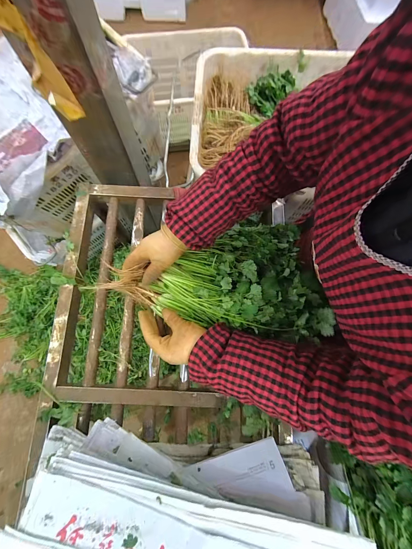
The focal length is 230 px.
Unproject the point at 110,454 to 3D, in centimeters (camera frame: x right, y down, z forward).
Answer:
(-13.6, 25.7, 33.4)

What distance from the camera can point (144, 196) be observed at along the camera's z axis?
518 millimetres

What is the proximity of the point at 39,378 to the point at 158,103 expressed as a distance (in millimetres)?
1534

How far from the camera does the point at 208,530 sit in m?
0.26

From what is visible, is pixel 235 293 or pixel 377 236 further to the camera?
pixel 235 293

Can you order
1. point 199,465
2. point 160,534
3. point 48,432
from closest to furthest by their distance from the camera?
point 160,534 < point 199,465 < point 48,432

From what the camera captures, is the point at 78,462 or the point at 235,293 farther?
the point at 235,293

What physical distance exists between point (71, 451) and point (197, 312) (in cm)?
25.6

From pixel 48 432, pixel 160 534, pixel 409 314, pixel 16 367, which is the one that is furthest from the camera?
pixel 16 367

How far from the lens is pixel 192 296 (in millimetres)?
418

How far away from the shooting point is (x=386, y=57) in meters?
0.18

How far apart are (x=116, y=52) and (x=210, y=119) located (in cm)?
34.7

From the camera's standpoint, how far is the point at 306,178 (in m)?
0.34

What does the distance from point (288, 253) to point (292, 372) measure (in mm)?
242

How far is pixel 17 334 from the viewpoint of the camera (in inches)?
48.01

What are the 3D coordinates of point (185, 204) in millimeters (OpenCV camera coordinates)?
(-33, -112, 372)

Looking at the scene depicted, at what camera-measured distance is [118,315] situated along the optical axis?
1111 mm

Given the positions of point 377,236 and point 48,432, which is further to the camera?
point 48,432

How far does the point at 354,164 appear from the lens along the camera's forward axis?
0.772 ft

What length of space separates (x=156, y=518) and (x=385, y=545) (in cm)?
34.0

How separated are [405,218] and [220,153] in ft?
2.18

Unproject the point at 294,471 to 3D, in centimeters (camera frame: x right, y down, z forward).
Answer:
(13.7, 30.5, 36.3)

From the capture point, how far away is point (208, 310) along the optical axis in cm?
40.9
